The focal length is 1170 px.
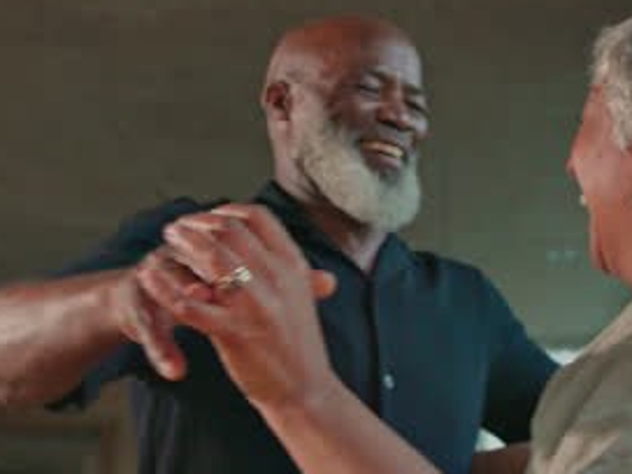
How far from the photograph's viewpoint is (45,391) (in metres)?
1.09

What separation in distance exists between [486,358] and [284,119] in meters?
0.46

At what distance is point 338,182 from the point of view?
5.09ft

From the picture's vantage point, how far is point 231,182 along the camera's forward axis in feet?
17.2

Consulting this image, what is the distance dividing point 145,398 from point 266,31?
267cm

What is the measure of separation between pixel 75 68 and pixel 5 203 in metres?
1.59

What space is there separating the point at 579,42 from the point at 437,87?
0.57 m

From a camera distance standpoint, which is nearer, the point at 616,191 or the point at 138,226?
the point at 616,191

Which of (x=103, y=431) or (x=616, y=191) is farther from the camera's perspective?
(x=103, y=431)

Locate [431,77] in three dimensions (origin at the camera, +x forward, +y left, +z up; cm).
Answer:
(412, -41, 57)

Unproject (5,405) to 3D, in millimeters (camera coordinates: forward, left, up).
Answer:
(1161, 297, -161)

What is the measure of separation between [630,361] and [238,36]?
10.7 ft

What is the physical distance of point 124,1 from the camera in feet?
12.2

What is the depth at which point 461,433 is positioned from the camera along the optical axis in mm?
1365

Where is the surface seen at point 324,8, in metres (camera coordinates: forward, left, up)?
(3.73, -0.03, 0.74)

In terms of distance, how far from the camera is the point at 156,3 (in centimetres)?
372

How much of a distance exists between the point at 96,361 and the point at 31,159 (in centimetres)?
412

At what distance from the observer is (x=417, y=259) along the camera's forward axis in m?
1.55

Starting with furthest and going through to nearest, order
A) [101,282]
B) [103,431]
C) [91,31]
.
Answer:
[103,431], [91,31], [101,282]

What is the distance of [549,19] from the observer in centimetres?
371

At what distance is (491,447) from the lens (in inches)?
53.7

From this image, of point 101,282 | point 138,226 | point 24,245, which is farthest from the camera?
point 24,245

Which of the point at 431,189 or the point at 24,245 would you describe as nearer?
the point at 431,189
